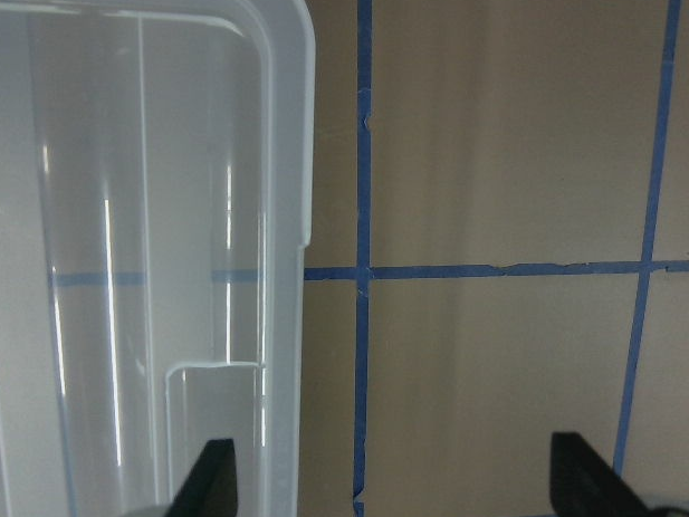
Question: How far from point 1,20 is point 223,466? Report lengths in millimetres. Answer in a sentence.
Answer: distance from point 223,466 to point 1,20 is roughly 349 millimetres

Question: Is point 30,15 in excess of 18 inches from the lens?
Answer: no

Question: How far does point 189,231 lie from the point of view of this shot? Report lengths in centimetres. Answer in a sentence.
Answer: Seen from the camera, point 189,231 lies at a depth of 38.1 centimetres.

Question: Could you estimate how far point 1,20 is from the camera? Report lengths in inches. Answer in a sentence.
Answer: The distance from the camera to point 1,20 is 13.3 inches.

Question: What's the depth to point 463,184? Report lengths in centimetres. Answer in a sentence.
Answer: The depth of point 463,184 is 39.6 centimetres.

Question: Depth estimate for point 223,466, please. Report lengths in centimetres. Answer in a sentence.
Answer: In camera coordinates, point 223,466 has a depth of 13.2 centimetres.

